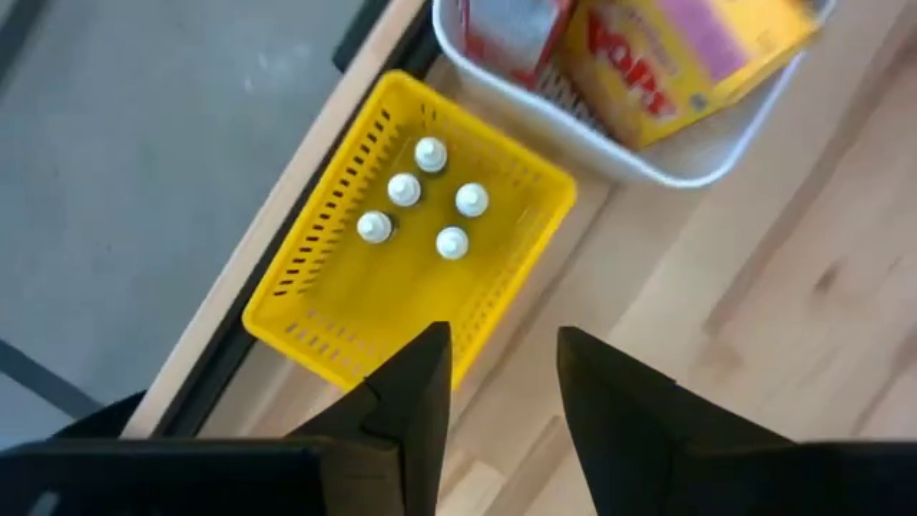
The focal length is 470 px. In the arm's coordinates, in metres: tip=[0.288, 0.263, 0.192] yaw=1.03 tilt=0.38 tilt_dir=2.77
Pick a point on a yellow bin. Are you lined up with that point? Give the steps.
Yellow bin: at (323, 288)
Going straight down, the gripper lands at: (501, 307)
Offset right in the picture ≈ -0.111 m
Offset up in the picture ≈ 0.008 m
Picture right, in the arm's axes = (cos(yaw), sin(yaw)) = (cos(1.03), sin(1.03)) = (0.515, 0.857)
Picture up, in the arm's axes = (-sin(yaw), cos(yaw)) = (-0.857, 0.515)
Move = offset right × picture right + offset up × picture up = -0.111 × (0.515, 0.857) + 0.008 × (-0.857, 0.515) = (-0.064, -0.091) m
New position = tip + move = (0.288, 0.263) + (-0.064, -0.091) = (0.224, 0.172) m
Distance to move = √((-0.064)² + (-0.091)²) = 0.111 m
Lined up (within 0.02 m)? 0.111 ≥ 0.02, so no
